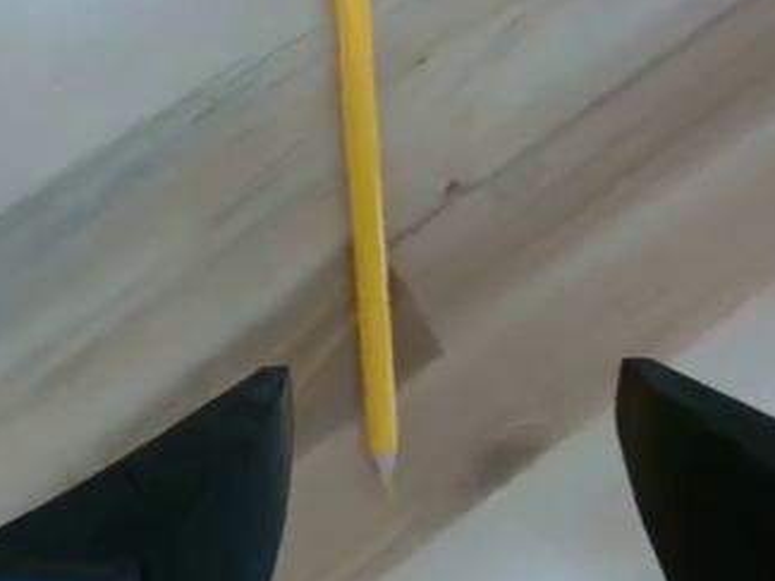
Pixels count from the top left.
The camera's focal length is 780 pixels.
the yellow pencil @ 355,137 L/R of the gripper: left
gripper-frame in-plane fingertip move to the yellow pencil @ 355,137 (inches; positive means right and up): (-0.6, 0.8)
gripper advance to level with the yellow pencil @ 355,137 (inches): 3.2
